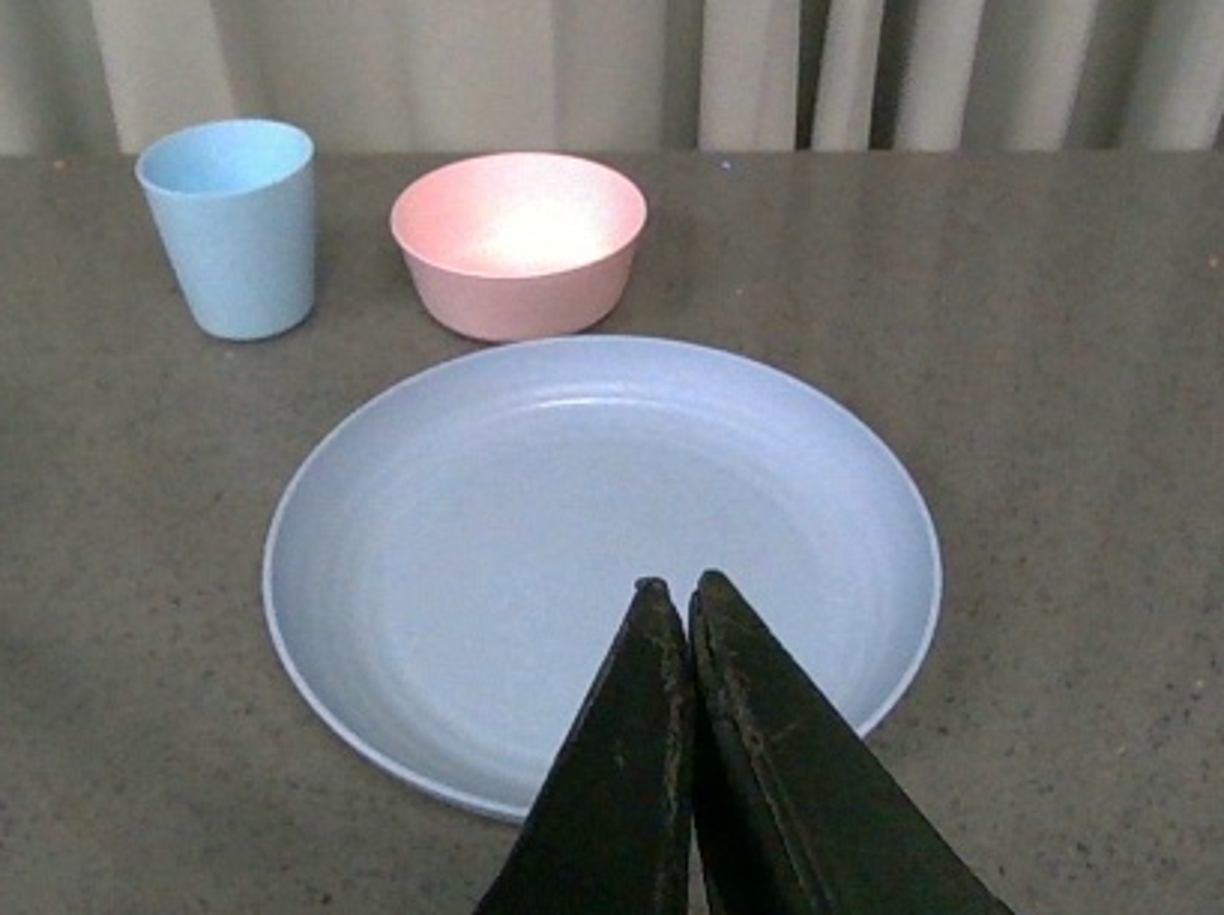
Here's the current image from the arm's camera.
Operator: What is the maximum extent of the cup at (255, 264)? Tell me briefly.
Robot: I'd guess 10 cm.
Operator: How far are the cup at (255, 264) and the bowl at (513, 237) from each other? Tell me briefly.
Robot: Roughly 14 cm.
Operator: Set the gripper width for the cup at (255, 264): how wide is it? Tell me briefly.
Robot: Somewhere near 6 cm.
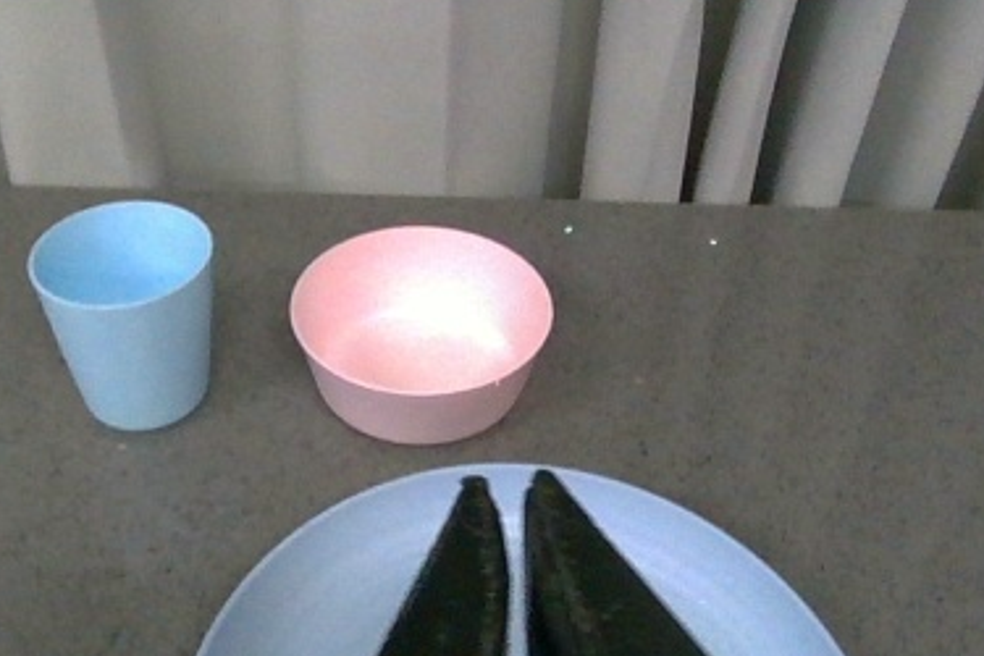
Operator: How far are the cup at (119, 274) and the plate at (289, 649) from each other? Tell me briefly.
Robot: Roughly 19 cm.
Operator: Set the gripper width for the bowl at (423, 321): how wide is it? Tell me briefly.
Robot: Somewhere near 11 cm.
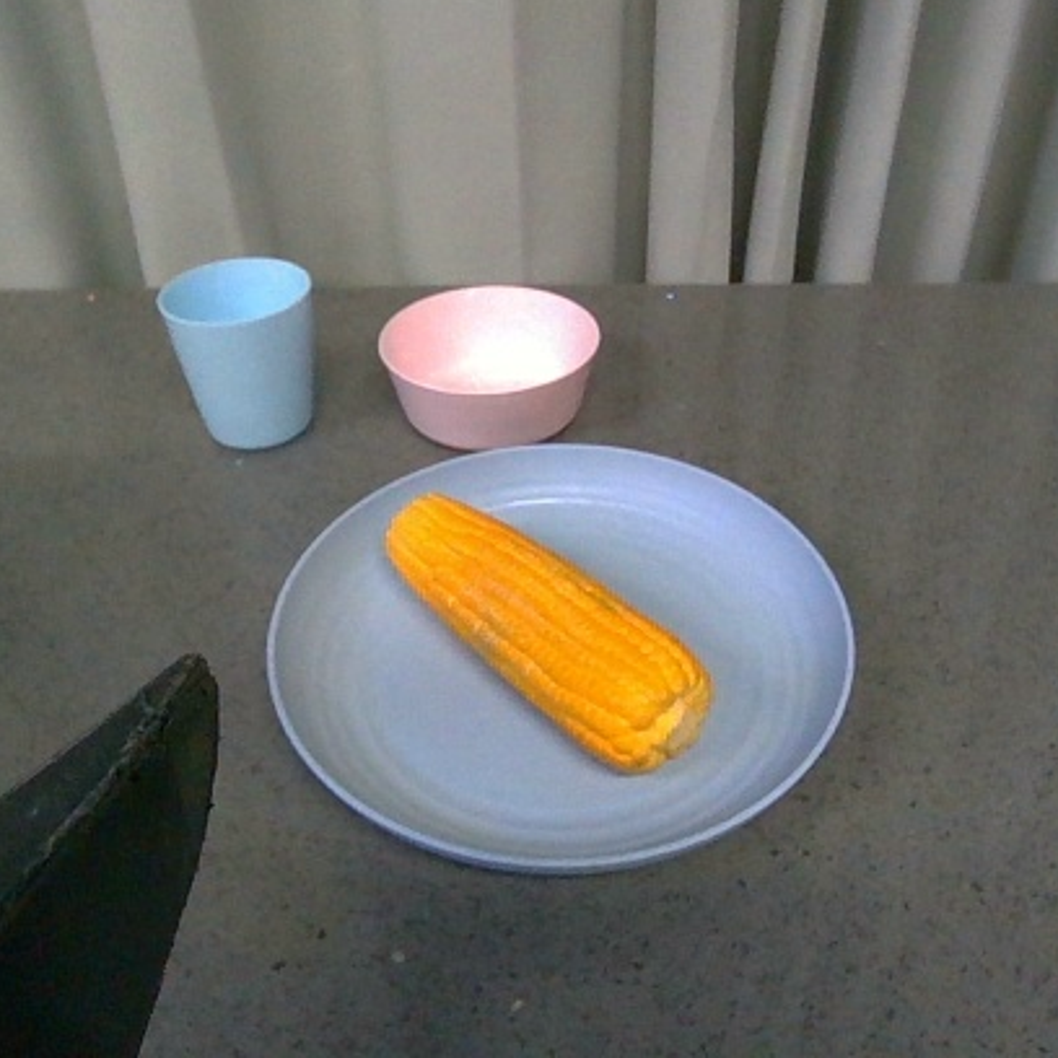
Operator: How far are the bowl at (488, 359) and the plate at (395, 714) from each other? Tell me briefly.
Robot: Roughly 27 cm.
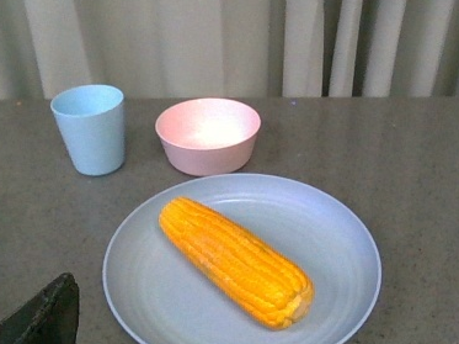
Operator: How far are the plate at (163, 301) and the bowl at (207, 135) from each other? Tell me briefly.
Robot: Roughly 27 cm.
